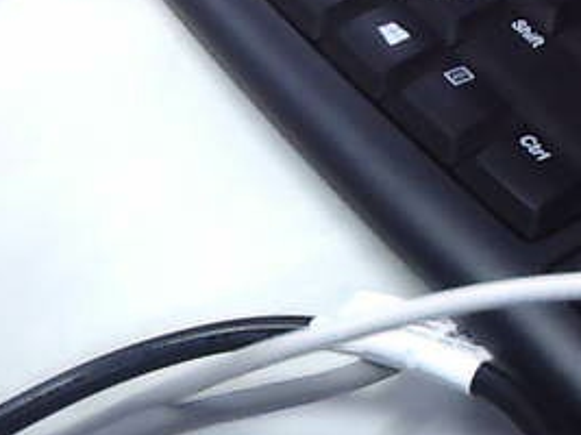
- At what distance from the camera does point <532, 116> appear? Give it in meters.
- 0.195 m
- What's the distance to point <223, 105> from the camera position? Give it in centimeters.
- 26.2 cm
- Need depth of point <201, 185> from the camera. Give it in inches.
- 9.7 in
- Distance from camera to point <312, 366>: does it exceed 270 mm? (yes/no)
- no
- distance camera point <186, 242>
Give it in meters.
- 0.235 m
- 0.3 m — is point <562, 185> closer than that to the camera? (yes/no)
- yes
